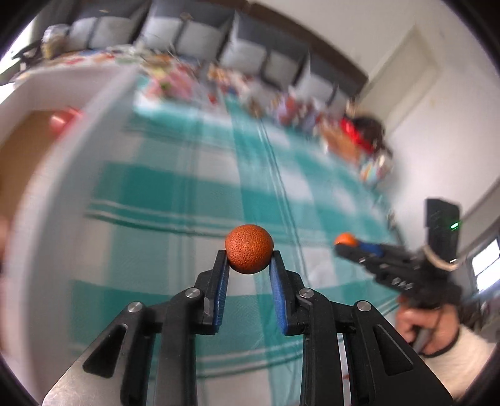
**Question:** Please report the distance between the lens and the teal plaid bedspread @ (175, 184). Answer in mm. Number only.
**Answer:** 261

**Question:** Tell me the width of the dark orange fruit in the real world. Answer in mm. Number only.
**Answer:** 30

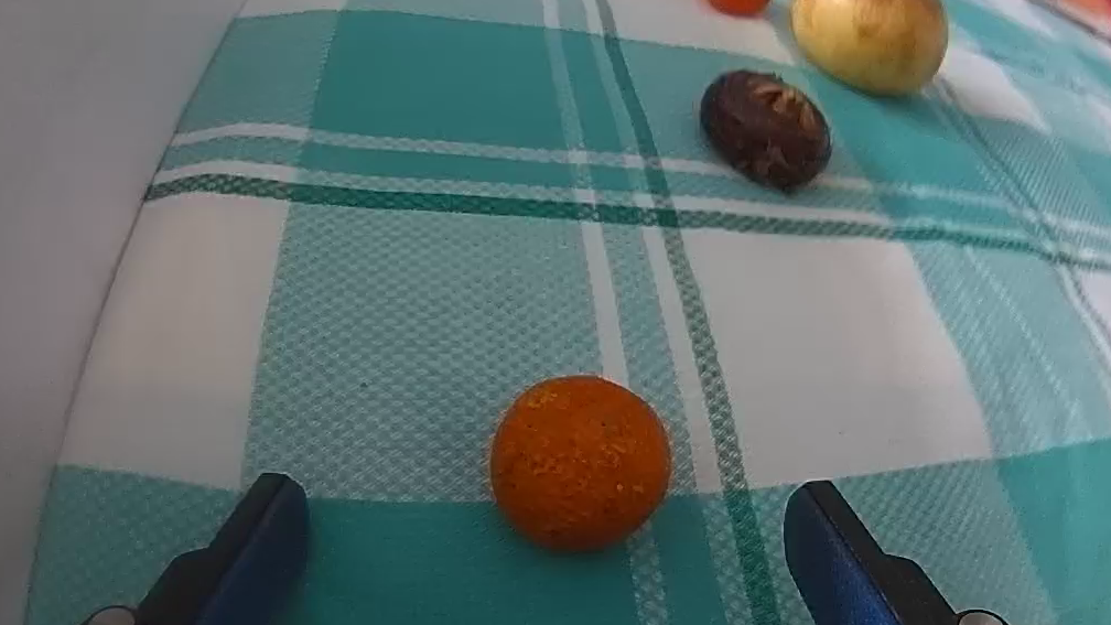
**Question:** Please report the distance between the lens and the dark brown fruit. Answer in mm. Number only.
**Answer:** 189

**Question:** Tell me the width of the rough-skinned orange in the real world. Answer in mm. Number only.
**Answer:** 32

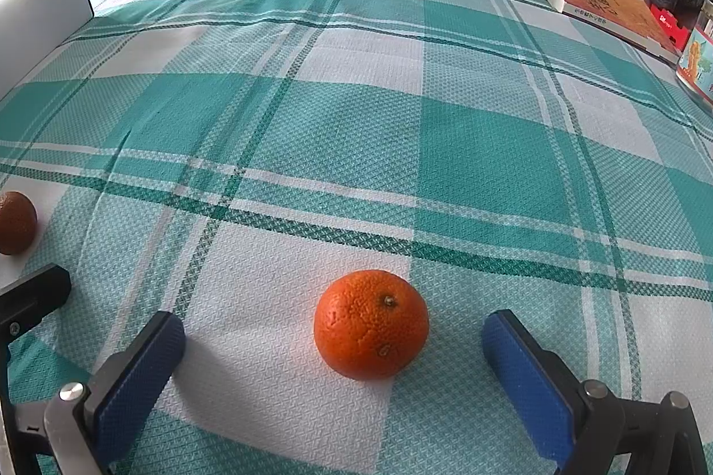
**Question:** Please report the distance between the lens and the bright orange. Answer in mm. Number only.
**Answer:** 86

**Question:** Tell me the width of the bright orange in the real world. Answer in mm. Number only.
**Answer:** 32

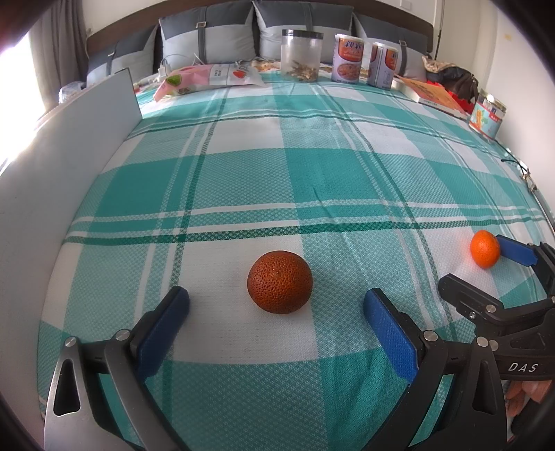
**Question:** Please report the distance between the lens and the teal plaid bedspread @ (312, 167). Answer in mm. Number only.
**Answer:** 177

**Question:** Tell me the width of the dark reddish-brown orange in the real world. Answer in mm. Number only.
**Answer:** 31

